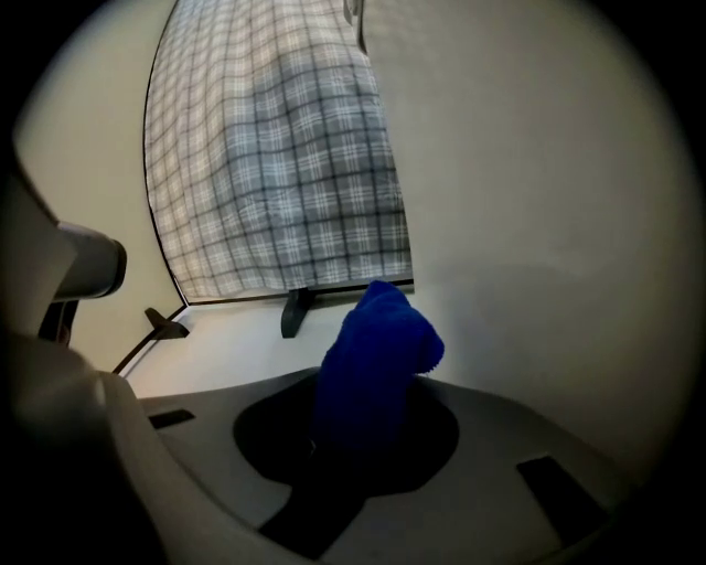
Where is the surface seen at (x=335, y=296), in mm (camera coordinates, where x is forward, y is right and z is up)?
(395, -39, -33)

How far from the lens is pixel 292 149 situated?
26.2 centimetres

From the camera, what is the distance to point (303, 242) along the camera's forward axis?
0.317 meters

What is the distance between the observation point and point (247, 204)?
0.280 meters

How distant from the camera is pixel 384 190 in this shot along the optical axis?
27.2cm

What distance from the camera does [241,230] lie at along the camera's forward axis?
30.9 cm

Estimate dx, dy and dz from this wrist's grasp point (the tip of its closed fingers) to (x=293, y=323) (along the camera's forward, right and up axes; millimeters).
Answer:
(198, -104, -26)

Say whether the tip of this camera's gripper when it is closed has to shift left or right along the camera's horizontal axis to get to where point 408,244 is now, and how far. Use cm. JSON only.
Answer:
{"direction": "right", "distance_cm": 11.7}

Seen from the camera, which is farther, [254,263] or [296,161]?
[254,263]

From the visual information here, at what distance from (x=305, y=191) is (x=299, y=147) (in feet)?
0.292

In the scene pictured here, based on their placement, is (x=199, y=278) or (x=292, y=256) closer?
(x=292, y=256)

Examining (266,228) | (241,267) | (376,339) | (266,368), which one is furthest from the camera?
(241,267)

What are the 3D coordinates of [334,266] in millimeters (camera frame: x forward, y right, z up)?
(336, -35, 33)

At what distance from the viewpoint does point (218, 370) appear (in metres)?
0.235

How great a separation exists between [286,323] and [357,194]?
274 millimetres

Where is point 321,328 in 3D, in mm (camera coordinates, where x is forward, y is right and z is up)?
(310, -59, -88)

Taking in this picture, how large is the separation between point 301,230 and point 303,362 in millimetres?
241

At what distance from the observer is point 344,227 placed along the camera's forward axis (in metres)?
0.312

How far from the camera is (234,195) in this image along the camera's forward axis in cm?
27.7

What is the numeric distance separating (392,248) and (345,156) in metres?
0.193

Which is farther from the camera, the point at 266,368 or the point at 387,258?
the point at 387,258

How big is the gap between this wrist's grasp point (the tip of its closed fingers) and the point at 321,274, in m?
0.248

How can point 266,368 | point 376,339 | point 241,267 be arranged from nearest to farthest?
point 376,339 → point 266,368 → point 241,267

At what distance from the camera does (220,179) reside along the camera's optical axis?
268 mm

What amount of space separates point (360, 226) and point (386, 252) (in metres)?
0.072

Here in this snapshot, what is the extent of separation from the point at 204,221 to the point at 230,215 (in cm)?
9.0

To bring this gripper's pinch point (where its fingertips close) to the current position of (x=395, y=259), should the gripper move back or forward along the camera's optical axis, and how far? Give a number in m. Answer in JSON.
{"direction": "forward", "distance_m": 0.220}
